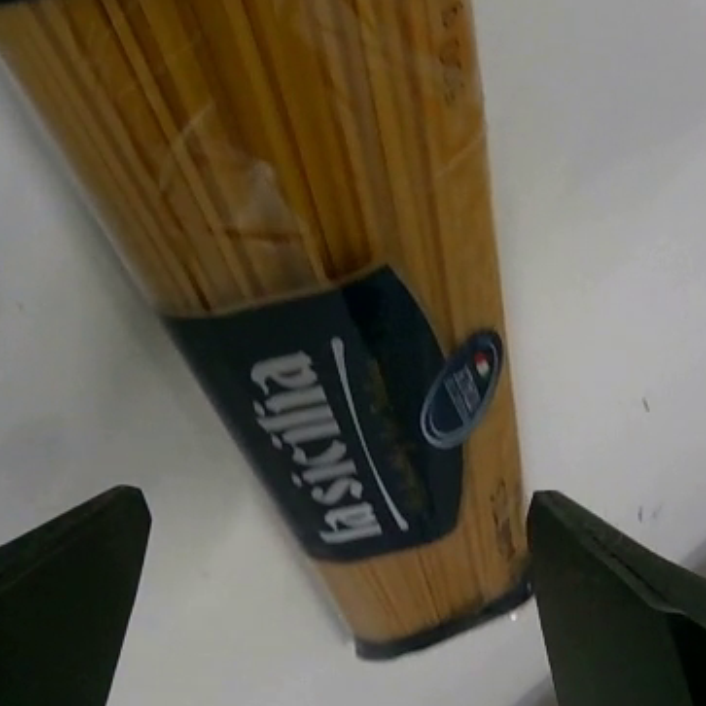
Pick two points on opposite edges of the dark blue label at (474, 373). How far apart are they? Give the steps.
True span ≈ 3.0 cm
Edges: (432, 443), (497, 335)
Span in the image = √((497 − 432)² + (443 − 335)²) = 126 px
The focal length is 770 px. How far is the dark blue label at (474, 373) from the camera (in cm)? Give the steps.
Distance from the camera = focal length × true span / span in the image = 770 × 3.0 / 126 = 18.3 cm
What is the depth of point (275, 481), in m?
0.191
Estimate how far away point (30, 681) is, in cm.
10.0
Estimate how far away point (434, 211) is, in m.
0.143
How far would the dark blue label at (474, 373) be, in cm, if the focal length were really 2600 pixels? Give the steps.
Distance from the camera = focal length × true span / span in the image = 2600 × 3.0 / 126 = 61.9 cm
